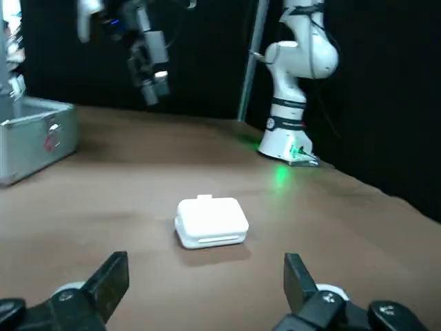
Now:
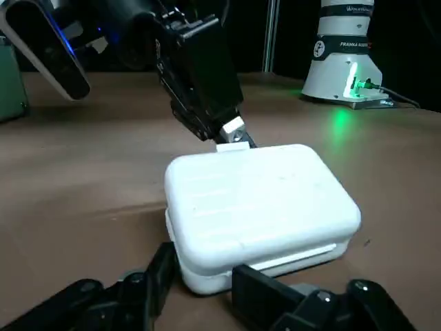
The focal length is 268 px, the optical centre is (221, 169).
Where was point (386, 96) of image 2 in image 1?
[314, 158]
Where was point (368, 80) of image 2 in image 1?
[302, 147]
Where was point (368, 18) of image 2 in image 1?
[300, 109]
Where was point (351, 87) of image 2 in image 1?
[289, 151]
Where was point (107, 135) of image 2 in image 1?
[132, 173]
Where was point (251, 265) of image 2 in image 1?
[207, 238]
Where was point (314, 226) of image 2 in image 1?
[230, 227]
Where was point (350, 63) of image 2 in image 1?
[289, 135]
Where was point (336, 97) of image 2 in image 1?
[279, 156]
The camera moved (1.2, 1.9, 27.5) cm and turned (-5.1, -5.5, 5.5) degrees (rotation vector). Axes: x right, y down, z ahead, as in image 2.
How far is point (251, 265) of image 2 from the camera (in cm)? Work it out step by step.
Same point in image 1: (207, 238)
Lens distortion: small
With the camera's turn undone = (207, 238) rotated by (5.1, 5.5, -5.5) degrees = (238, 213)
Parallax in y = 213 - 265 = -52 px
Pixels from centre = 213 - 169 = 44 px
Depth = (focal length × move down - pixels from centre × move ahead) / parallax = (268 × 1.9 - 44 × 27.5) / (-52) = (509.2 - 1210) / (-52) = -700.8 / (-52) = 13.5 cm
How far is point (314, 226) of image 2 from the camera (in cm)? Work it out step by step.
Same point in image 1: (230, 227)
Lens distortion: small
With the camera's turn undone = (230, 227) rotated by (5.1, 5.5, -5.5) degrees = (260, 201)
Parallax in x = 260 - 314 = -54 px
Pixels from centre = 260 - 221 = 39 px
Depth = (focal length × move right - pixels from centre × move ahead) / parallax = (268 × 1.2 - 39 × 27.5) / (-54) = (321.6 - 1072.5) / (-54) = -750.9 / (-54) = 13.9 cm
